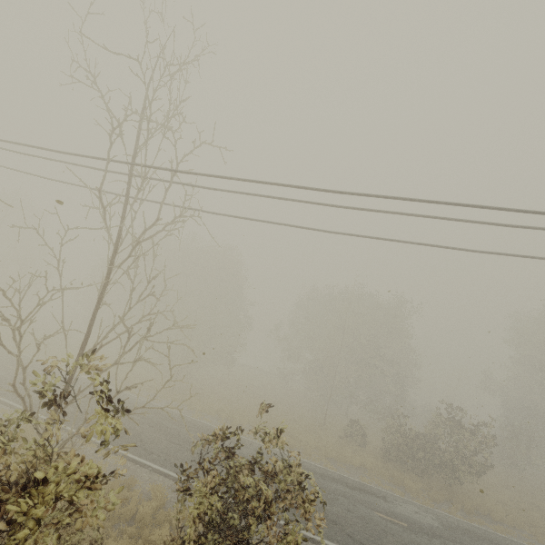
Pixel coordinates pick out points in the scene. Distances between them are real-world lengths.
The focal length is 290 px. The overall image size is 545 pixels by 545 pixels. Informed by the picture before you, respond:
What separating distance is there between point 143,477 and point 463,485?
2286cm

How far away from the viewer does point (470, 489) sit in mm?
20964

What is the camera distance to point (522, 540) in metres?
15.3

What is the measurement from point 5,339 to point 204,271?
65.5 ft

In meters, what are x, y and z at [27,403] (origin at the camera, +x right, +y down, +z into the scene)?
(-13.14, 7.10, 15.79)

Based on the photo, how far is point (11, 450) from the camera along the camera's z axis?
4.07m

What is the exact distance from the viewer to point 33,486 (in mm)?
3459

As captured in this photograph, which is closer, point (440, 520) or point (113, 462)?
point (113, 462)

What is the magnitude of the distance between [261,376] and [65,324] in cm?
3166

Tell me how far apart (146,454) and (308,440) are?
12.8 meters

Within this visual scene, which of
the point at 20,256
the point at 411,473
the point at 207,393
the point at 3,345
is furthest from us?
the point at 20,256

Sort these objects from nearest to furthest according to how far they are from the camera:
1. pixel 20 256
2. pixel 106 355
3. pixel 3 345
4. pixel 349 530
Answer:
pixel 3 345
pixel 349 530
pixel 106 355
pixel 20 256

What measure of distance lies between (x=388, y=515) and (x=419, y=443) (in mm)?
9388

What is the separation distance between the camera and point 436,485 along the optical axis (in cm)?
1934

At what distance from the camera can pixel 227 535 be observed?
5420 mm

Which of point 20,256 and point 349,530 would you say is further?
point 20,256

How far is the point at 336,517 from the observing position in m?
12.5

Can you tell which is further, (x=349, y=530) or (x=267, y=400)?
(x=267, y=400)

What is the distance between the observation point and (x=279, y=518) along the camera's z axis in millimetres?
5904

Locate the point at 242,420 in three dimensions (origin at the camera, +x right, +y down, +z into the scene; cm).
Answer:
(-228, 1119, 2170)
